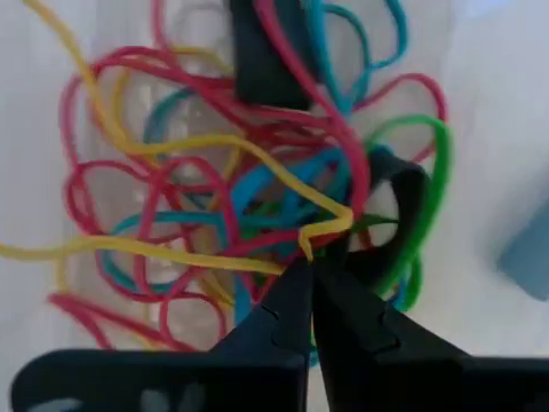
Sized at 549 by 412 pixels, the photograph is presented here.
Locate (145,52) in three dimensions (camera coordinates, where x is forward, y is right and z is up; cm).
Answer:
(11.0, -3.9, 4.6)

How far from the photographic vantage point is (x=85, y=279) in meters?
0.124

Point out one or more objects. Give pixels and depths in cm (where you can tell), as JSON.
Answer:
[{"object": "yellow rubber band", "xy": [34, 252]}, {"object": "kink", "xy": [326, 228], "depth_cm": 9.9}]

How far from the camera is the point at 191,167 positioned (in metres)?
0.116

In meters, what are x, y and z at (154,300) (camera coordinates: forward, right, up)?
(0.121, -0.040, -0.031)

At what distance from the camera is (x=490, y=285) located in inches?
5.85

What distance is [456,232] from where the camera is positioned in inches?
5.61

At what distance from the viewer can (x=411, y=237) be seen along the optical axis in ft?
0.355

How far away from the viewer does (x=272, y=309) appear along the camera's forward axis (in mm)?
72

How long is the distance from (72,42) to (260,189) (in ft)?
0.244

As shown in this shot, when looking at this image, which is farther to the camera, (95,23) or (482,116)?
(482,116)

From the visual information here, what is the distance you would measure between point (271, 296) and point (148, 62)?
0.262 ft

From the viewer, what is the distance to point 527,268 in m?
0.137

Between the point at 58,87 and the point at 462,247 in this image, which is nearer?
the point at 58,87

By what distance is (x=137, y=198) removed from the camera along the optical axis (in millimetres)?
120

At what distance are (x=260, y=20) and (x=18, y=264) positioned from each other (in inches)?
4.37
